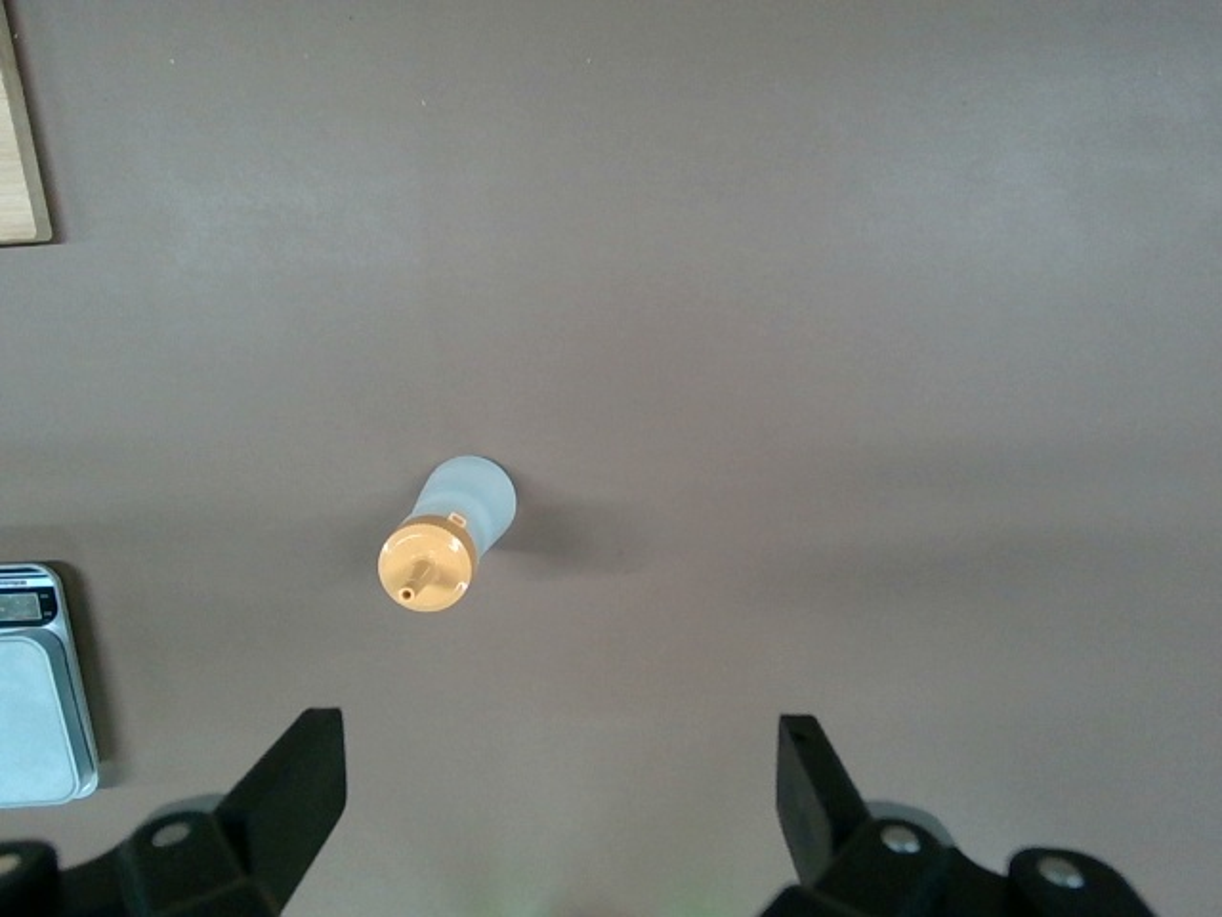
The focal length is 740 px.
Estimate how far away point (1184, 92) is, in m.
0.51
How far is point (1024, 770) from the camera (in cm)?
61.7
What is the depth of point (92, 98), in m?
0.51
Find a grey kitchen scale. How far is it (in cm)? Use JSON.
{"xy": [48, 753], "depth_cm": 58.2}
